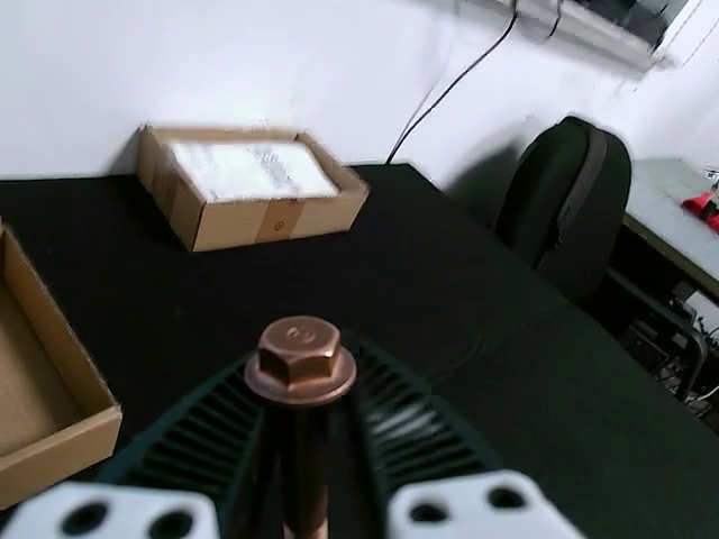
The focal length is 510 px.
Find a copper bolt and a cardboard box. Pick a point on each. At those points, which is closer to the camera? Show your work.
Copper bolt: at (300, 370), depth ≈ 10.0 cm
Cardboard box: at (206, 225), depth ≈ 39.4 cm
Compare the depths: 10.0 < 39.4
Closer: copper bolt
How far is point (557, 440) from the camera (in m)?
0.413
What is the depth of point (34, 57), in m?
0.341
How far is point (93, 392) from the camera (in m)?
0.260
